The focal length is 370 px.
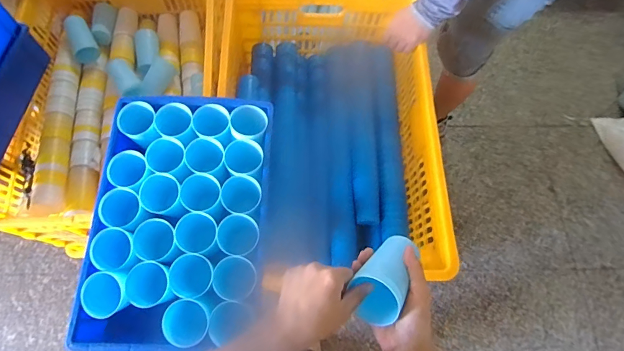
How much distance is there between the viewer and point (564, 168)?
5.078 ft

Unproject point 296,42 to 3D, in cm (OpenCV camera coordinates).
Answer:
(-4.6, -36.5, 100.4)

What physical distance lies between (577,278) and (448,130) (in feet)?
2.259

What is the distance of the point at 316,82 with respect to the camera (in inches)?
39.27

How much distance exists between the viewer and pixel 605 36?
1.648 meters

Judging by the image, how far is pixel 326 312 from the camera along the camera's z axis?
413mm

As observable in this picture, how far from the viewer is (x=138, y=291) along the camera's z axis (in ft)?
1.731

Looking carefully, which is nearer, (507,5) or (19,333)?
(507,5)

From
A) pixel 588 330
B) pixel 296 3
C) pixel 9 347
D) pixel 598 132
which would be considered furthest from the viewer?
pixel 598 132

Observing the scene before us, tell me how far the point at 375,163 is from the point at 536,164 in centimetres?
97.4

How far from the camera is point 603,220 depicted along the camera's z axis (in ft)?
5.014

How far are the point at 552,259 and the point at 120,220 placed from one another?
1487mm

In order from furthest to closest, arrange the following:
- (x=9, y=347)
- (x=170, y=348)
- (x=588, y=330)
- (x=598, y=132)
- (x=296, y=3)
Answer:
(x=598, y=132), (x=588, y=330), (x=9, y=347), (x=296, y=3), (x=170, y=348)

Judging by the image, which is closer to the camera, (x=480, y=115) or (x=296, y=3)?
(x=296, y=3)

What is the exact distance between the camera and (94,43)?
33.91 inches

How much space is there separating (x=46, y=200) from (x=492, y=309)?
137.7 centimetres

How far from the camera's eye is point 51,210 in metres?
0.717

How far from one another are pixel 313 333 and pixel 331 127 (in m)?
0.609

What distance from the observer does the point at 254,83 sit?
905 mm

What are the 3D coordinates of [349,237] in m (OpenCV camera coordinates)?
(0.082, 0.141, 0.871)

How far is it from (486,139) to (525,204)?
0.968 ft

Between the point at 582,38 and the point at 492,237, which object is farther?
the point at 582,38

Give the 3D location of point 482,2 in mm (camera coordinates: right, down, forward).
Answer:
(414, -426, 939)
